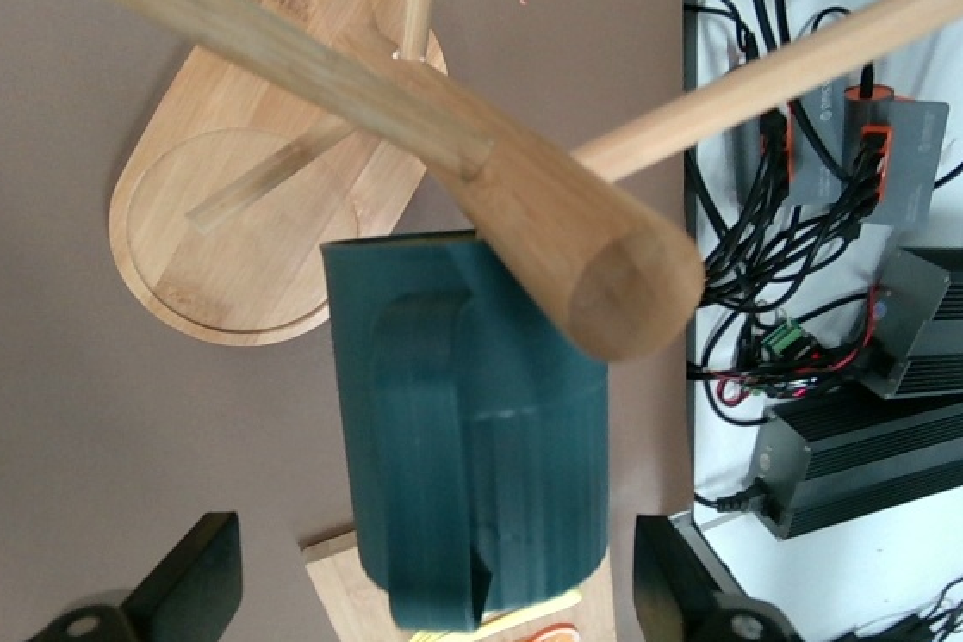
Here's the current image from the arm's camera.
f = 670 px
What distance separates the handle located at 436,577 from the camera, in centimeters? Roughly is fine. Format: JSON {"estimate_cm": 15}
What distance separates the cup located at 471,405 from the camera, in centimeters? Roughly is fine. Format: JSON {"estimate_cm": 15}
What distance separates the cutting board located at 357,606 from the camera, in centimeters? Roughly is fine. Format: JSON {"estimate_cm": 52}
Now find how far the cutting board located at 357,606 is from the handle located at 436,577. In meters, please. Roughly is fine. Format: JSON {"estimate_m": 0.42}
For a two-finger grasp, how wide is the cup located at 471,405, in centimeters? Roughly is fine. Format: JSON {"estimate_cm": 7}
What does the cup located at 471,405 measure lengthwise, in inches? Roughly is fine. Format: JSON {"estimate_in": 4}
